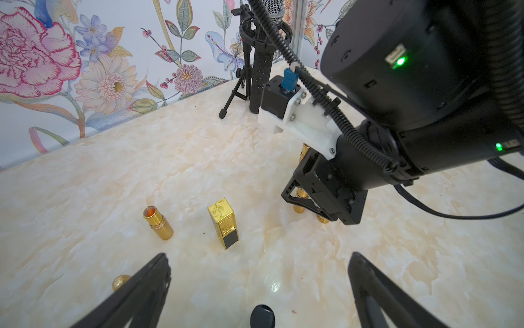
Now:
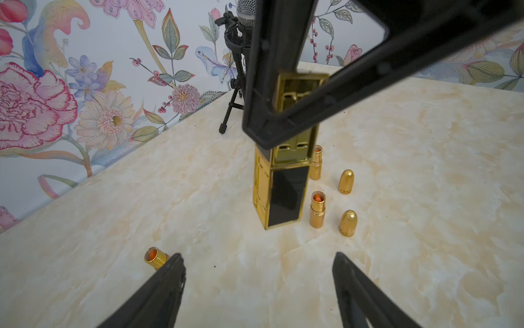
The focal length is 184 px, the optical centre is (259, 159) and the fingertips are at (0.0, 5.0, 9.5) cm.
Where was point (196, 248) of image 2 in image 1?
[187, 216]
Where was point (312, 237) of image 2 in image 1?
[294, 219]
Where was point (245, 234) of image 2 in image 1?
[234, 209]
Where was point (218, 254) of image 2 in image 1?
[207, 224]
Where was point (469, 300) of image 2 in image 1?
[411, 281]
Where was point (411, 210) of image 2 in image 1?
[379, 209]
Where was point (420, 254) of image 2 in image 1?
[380, 243]
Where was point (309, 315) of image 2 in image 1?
[282, 281]
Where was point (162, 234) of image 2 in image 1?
[156, 200]
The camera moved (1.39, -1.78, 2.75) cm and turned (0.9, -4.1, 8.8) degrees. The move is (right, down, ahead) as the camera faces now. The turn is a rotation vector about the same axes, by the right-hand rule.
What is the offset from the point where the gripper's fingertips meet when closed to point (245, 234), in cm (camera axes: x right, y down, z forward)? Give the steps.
Match in image 1: (234, 209)
Lens distortion: small, but non-square pixels can throw off triangulation
Depth by eye ~ 26.8 cm
Right of the camera ~ -2.1 cm
Down from the camera ~ 10.1 cm
Offset = (right, down, depth) - fingertips = (-2.1, 10.1, 26.8) - (0.0, 5.0, 9.5) = (-2.1, 5.1, 17.3) cm
Between the fingers? no
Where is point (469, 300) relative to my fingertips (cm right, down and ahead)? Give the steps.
Match in image 1: (411, 281)
Lens distortion: small
Corrected for the turn = (411, 281) rotated by (-0.9, 4.1, -8.8) degrees = (455, 266)
Shift in y = 266 - 300 = -34 px
Pixels from centre = 266 - 159 = 107 px
Depth = (focal length * move down - pixels from centre * move ahead) / shift = (184 * (-1.78) - 107 * 2.75) / (-34) = (-327.52 - 294.25) / (-34) = -621.77 / (-34) = 18.3 cm
Right of the camera ~ 21.0 cm
Down from the camera ~ 13.1 cm
Offset = (right, down, depth) - fingertips = (21.0, 13.1, 18.3) - (0.0, 5.0, 9.5) = (21.0, 8.1, 8.8) cm
Between the fingers? no
